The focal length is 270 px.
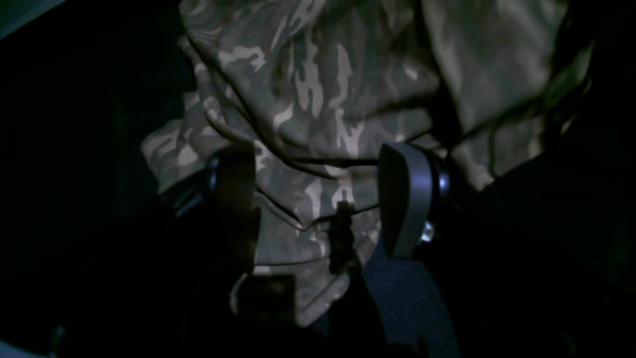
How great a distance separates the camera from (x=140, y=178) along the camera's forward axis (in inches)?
9.83

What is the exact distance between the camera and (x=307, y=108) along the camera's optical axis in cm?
20.5

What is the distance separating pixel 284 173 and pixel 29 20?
511mm

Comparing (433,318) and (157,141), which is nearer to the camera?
(433,318)

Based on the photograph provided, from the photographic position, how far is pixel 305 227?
196mm

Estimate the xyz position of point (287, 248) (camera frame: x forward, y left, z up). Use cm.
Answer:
(19.2, 2.5, -4.8)

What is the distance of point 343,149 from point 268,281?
10.9cm

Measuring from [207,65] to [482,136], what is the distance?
232 millimetres

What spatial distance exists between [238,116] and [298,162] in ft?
0.223

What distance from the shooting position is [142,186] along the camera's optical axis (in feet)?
0.806

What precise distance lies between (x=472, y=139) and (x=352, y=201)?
10.0cm

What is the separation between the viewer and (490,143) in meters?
0.201

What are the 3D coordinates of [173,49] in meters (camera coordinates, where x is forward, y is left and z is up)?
(0.324, 0.182, 0.160)

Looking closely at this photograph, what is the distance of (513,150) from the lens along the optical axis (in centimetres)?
20.2

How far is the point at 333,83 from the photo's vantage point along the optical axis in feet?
0.675

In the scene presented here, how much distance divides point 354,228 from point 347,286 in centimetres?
4.0

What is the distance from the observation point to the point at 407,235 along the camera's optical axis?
0.074 meters

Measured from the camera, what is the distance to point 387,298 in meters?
0.181

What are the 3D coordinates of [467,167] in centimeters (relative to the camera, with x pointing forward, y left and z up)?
(20.3, -10.8, 1.1)
